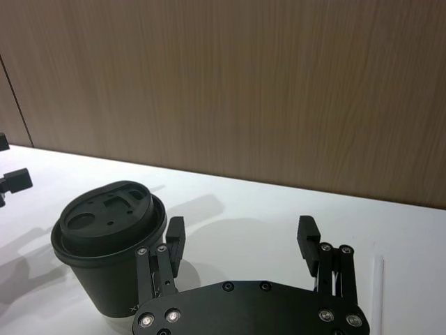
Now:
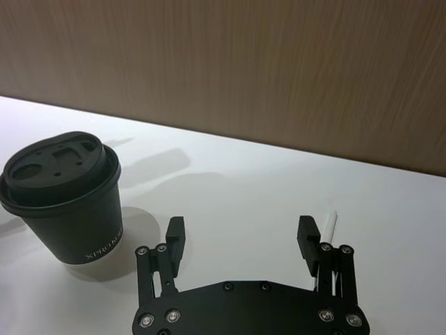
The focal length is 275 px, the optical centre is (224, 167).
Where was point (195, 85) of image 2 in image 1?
[226, 133]
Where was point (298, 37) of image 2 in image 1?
[326, 85]
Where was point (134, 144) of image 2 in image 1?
[167, 191]
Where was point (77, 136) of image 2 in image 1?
[126, 185]
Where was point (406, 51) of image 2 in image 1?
[436, 93]
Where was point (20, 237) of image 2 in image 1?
[60, 288]
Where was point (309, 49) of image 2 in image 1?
[337, 96]
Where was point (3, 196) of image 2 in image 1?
[58, 245]
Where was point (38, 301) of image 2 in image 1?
out of view
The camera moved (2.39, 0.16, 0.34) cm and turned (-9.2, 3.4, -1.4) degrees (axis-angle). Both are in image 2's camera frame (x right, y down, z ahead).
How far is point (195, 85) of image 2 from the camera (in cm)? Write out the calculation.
Same point in image 1: (226, 133)
Lens distortion: small
With the camera's turn undone = (226, 133) rotated by (9.2, -3.4, 1.4) degrees = (211, 87)
Parallax in x = 211 − 195 = 16 px
Pixels from centre = 211 − 224 = -13 px
Depth = (focal length × move right − pixels from centre × move ahead) / parallax = (275 × 2.39 − (-13) × 0.34) / 16 = (657.25 − (-4.42)) / 16 = 661.67 / 16 = 41.4 cm
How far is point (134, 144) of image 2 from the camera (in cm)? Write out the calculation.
Same point in image 1: (167, 191)
Lens distortion: small
With the camera's turn undone = (167, 191) rotated by (9.2, -3.4, 1.4) degrees = (150, 145)
Parallax in x = 150 − 134 = 16 px
Pixels from centre = 150 − 224 = -74 px
Depth = (focal length × move right − pixels from centre × move ahead) / parallax = (275 × 2.39 − (-74) × 0.34) / 16 = (657.25 − (-25.16)) / 16 = 682.41 / 16 = 42.7 cm
